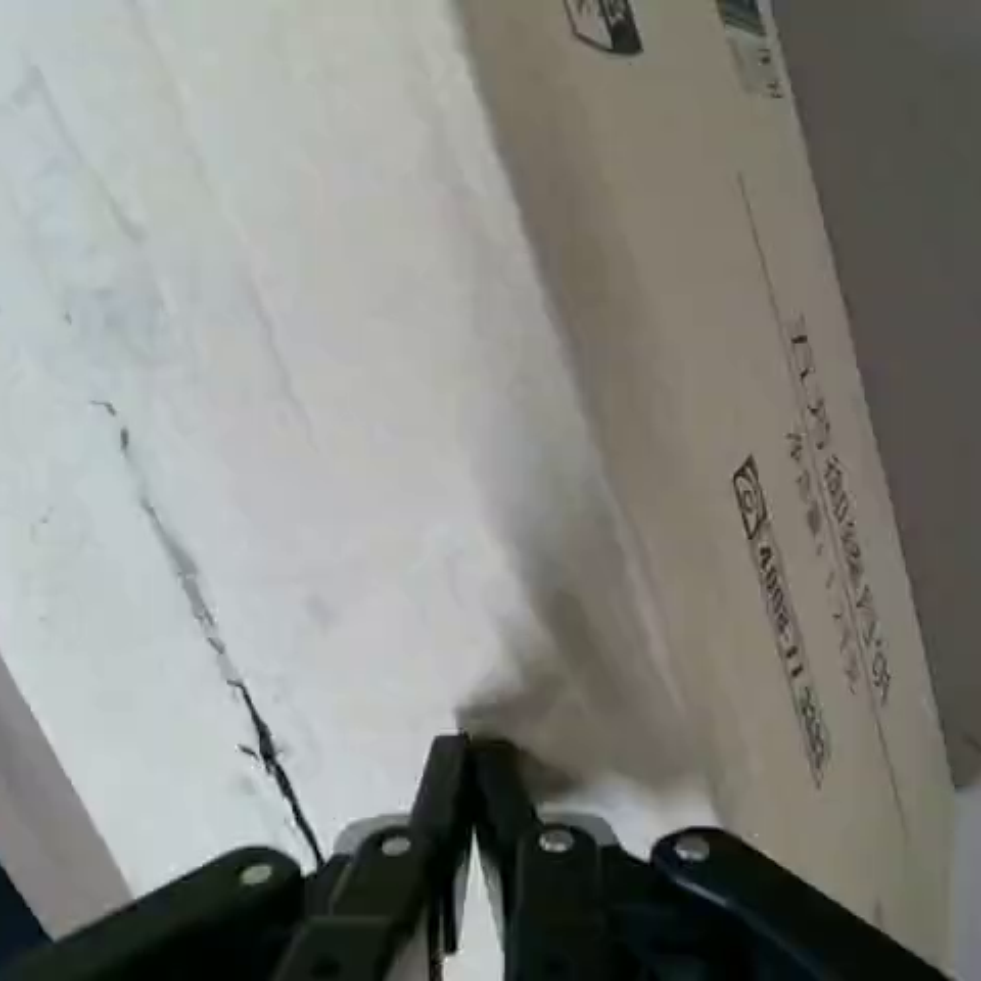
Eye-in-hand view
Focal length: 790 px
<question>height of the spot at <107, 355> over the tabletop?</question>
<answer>~7.8in.</answer>
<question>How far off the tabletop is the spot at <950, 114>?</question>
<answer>~0.0in.</answer>
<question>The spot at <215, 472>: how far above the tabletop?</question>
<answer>~7.8in.</answer>
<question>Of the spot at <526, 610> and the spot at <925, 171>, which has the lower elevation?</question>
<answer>The spot at <925, 171>.</answer>
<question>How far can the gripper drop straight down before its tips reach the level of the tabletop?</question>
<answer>~7.7in.</answer>
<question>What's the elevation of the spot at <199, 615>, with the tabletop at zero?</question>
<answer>~7.9in.</answer>
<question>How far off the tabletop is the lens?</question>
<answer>~11.6in.</answer>
